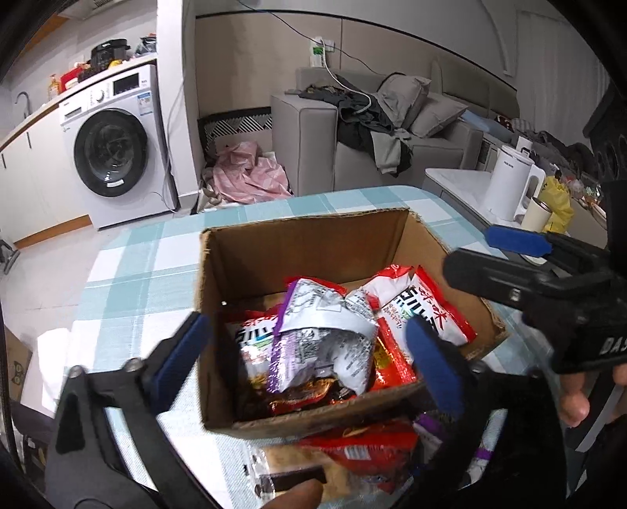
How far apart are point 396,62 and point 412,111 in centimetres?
79.3

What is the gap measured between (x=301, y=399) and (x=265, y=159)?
1774 mm

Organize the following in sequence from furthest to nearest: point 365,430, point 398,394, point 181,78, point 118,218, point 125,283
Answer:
point 118,218 → point 181,78 → point 125,283 → point 365,430 → point 398,394

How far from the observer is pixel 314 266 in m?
0.255

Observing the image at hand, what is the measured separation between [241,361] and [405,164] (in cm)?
137.7

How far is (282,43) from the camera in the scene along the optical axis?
4.451 feet

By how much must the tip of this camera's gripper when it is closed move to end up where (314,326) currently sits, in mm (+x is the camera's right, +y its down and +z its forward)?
(4, 18, 20)

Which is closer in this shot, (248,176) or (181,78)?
(181,78)

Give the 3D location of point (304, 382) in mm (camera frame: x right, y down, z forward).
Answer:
(-3, 97, 152)

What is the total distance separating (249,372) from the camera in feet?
0.530

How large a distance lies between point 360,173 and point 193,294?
1.117 m

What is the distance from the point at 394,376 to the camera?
154 mm

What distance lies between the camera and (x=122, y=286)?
0.942 feet

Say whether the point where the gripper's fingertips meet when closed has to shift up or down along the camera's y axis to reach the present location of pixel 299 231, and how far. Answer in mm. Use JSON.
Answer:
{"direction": "up", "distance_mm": 49}

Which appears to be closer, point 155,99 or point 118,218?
point 155,99

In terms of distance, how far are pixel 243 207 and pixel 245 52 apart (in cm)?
168.8

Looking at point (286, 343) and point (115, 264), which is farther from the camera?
point (115, 264)

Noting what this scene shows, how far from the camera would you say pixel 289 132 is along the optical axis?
120.1 centimetres

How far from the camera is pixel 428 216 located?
0.456 metres

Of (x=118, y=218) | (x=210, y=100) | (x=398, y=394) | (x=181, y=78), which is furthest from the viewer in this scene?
(x=210, y=100)

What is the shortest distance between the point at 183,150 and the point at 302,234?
129.3cm

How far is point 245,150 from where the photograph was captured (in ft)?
5.571

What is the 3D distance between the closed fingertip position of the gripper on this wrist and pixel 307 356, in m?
0.043

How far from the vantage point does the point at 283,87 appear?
1598 millimetres

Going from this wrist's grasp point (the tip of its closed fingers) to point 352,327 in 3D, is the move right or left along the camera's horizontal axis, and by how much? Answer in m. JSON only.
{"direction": "right", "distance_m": 0.028}

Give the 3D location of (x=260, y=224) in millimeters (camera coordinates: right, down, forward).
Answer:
(-44, -20, 215)

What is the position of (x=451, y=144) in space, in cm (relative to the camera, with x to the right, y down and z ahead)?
(109.2, -77.9, 149.6)
